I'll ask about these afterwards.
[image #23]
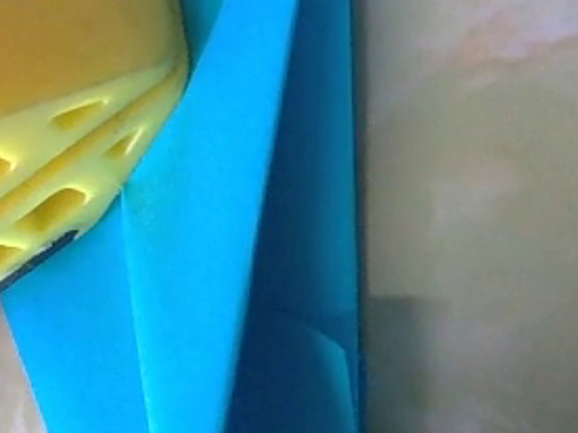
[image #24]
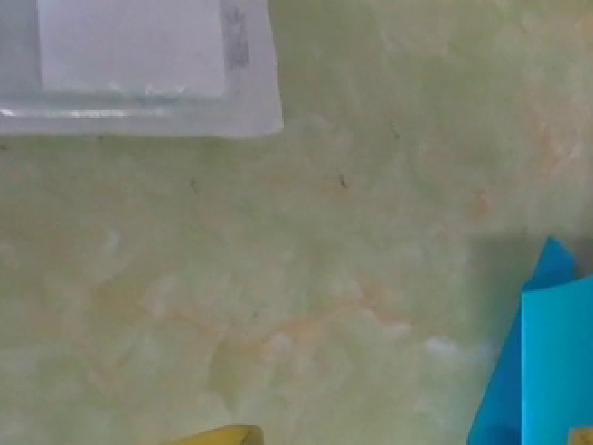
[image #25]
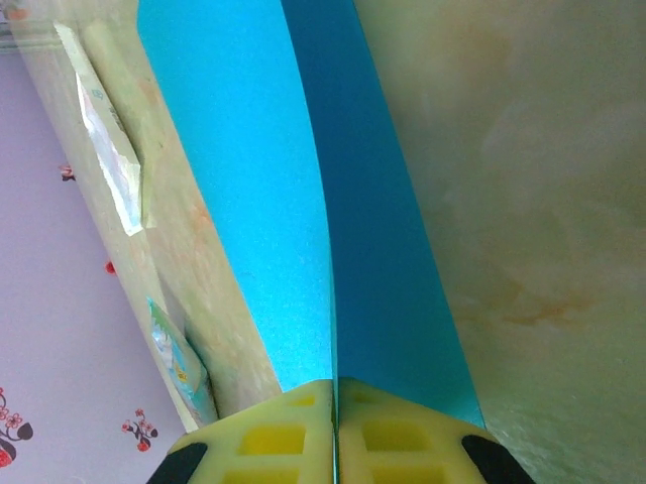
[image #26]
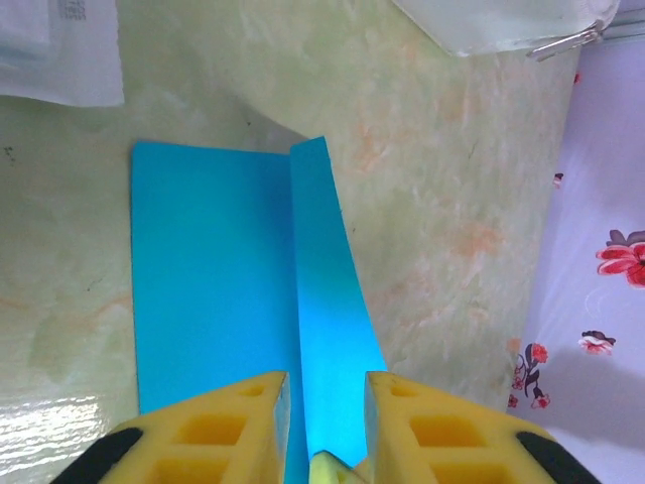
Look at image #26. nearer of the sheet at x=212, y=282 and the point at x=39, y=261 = point at x=39, y=261
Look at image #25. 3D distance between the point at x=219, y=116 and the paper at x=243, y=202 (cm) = 2.6
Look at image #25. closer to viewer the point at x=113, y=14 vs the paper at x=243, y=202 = paper at x=243, y=202
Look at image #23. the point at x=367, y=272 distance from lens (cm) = 8.4
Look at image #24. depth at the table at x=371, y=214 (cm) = 24.8
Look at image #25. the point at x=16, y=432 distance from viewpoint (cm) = 56.9
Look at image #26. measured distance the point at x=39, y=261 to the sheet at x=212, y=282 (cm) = 5.9
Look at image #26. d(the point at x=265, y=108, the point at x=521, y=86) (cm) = 37.3
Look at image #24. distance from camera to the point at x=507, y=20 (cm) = 29.2
